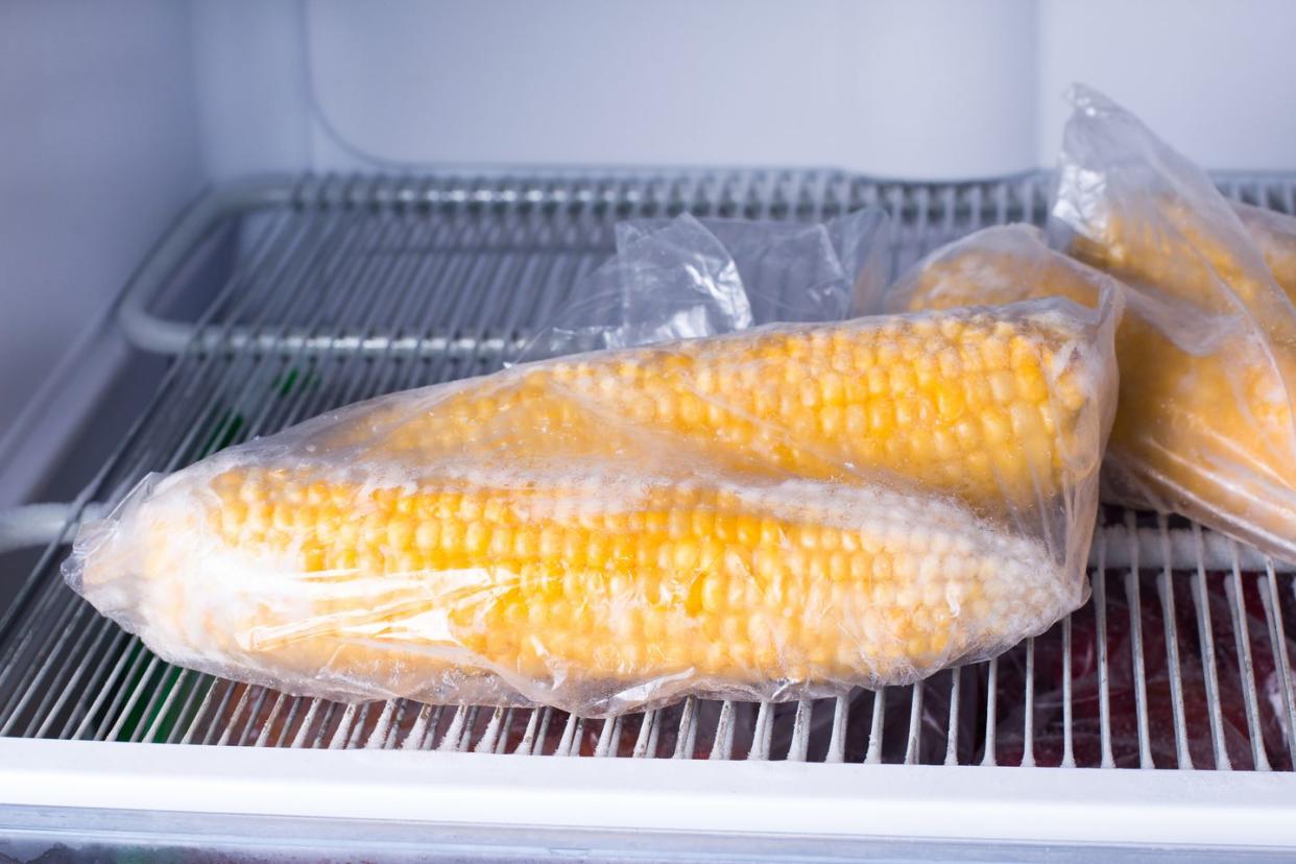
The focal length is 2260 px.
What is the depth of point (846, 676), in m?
0.462
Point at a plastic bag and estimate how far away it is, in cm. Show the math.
Position in the image: (648, 508)
Edges: (73, 585), (1099, 446)
Apparent span = sqrt((1099 - 73)**2 + (585 - 446)**2) = 1035 px
Physical span ~ 21.5 cm
Depth = focal length * physical span / apparent span = 2260 * 21.5 / 1035 = 46.9 cm
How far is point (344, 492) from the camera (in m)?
0.471
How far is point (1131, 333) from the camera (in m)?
0.529
